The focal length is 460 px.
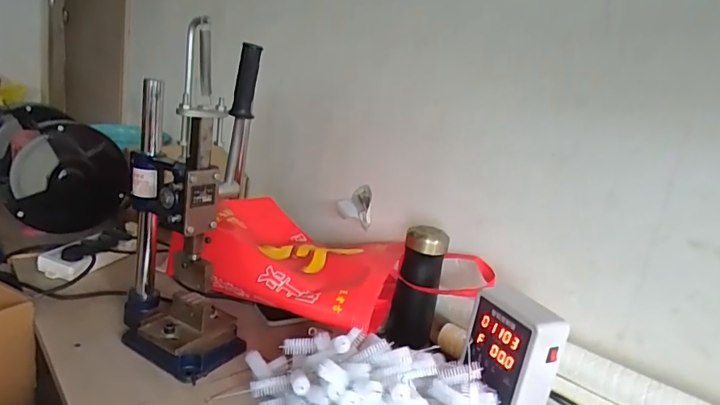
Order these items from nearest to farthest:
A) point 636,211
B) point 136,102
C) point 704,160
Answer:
point 704,160
point 636,211
point 136,102

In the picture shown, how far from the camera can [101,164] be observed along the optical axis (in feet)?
3.243

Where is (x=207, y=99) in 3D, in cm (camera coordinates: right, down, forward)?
(-20.1, -13.5, 59.8)

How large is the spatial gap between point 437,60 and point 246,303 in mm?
529

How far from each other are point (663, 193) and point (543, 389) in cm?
30.8

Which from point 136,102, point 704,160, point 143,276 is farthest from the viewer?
point 136,102

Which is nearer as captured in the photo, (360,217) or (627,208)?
(627,208)

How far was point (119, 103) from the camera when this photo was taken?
2.060 meters

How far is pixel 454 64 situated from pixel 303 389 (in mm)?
505

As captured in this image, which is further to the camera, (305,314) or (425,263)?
(425,263)

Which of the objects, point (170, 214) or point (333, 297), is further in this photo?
point (333, 297)

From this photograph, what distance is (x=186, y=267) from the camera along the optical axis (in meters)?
0.637

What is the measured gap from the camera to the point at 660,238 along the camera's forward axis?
2.075 ft

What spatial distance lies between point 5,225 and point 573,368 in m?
1.163

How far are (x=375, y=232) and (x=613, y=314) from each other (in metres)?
0.502

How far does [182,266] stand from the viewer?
638 mm

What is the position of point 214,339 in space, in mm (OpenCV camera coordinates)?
(-213, 200, 665)

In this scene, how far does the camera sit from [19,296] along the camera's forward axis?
2.319ft

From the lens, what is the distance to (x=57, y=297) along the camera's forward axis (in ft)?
2.494

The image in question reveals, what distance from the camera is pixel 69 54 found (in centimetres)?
243.2

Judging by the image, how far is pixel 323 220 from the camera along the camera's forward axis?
117.1 cm

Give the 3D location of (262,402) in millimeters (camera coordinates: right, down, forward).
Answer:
(-124, 255, 584)

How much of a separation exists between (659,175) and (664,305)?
7.01 inches
